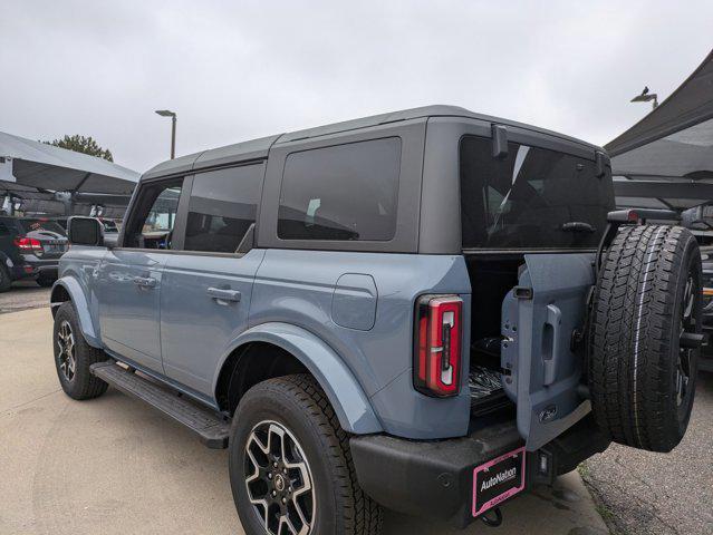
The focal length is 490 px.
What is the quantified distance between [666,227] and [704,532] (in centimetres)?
174

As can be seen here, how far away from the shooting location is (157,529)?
252 centimetres

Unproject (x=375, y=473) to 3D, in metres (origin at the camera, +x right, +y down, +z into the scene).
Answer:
(0.07, 0.74, 1.75)

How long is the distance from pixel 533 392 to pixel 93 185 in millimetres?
19812

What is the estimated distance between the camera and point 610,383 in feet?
5.98

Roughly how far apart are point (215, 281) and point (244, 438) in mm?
823

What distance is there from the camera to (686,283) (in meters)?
2.03

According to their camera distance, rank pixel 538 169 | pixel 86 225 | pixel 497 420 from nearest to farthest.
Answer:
pixel 497 420 → pixel 538 169 → pixel 86 225

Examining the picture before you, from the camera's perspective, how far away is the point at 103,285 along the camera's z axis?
372 cm

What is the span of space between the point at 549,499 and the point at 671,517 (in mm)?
623

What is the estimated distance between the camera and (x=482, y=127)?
200cm

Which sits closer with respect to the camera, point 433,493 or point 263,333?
point 433,493

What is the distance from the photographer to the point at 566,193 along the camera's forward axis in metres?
2.59

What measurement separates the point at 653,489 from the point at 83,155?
827 inches

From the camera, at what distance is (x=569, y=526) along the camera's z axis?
258 cm

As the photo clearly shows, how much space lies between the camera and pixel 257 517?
2258mm

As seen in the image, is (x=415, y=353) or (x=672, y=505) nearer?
(x=415, y=353)

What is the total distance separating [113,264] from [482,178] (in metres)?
2.80

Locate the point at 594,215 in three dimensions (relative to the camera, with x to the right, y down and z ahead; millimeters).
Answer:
(1358, -296, 2795)

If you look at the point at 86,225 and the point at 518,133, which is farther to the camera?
the point at 86,225

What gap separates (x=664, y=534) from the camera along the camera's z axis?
2518 millimetres

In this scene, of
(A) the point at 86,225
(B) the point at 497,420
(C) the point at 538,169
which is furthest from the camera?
(A) the point at 86,225

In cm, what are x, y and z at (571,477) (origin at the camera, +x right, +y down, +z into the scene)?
(138, 135, 314)
